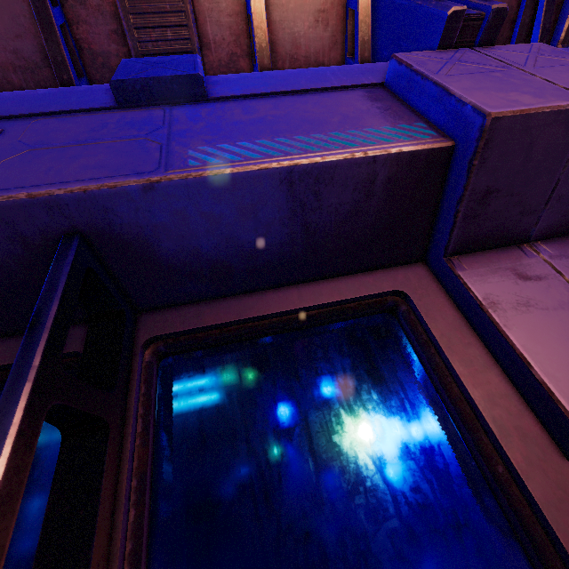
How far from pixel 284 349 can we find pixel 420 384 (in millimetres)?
620

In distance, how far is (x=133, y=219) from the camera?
1.03m

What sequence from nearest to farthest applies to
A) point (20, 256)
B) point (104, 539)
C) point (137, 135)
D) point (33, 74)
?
1. point (104, 539)
2. point (20, 256)
3. point (137, 135)
4. point (33, 74)

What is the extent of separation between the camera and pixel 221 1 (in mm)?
1771

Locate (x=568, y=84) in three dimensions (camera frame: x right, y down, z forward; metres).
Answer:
(1.13, -0.79, 1.13)

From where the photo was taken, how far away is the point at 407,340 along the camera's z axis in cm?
137

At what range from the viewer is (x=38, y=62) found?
1.75m

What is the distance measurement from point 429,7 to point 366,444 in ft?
6.88

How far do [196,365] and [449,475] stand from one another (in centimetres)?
109

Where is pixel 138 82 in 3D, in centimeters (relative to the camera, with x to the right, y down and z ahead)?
(-66, -91, 129)

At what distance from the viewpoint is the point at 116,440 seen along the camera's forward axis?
0.92 meters

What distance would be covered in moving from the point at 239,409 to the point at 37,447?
779mm

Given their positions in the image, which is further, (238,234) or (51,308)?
(238,234)

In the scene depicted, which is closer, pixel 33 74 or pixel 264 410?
pixel 264 410

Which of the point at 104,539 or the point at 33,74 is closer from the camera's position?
the point at 104,539

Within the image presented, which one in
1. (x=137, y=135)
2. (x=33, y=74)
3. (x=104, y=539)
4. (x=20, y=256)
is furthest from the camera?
(x=33, y=74)

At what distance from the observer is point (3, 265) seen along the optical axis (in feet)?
3.38

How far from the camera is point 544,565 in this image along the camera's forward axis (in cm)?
84

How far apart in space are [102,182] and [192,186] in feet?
0.96

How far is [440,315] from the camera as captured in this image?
1252 mm

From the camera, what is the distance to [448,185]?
1200mm

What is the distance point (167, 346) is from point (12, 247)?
25.6 inches

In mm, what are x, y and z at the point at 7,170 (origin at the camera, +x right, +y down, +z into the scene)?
(-987, -407, 1014)
